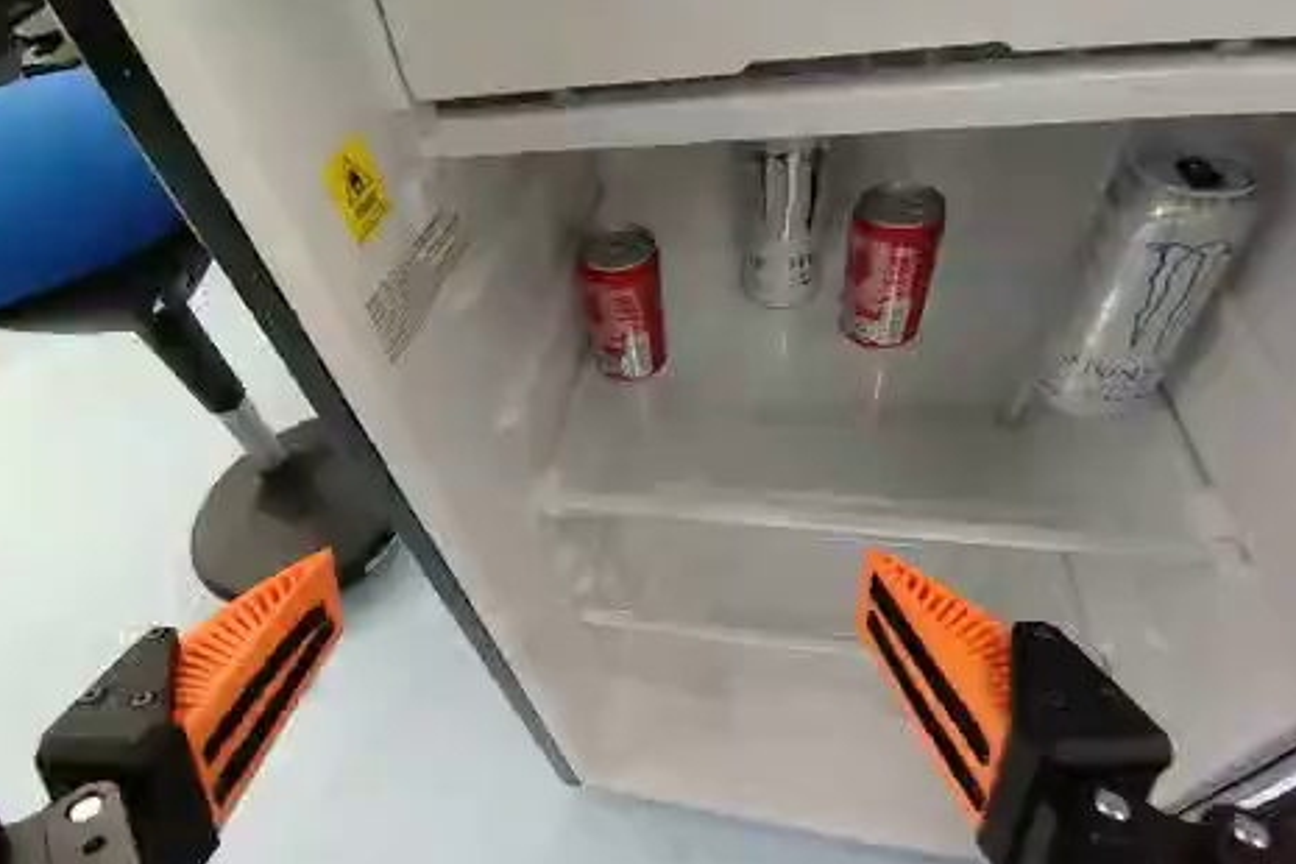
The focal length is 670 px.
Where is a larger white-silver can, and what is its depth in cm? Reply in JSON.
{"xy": [1152, 282], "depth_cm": 33.8}
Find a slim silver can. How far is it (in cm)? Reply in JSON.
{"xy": [787, 229], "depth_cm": 47.7}
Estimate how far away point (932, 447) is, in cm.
52.5
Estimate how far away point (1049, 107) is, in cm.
21.7
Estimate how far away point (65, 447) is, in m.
1.18
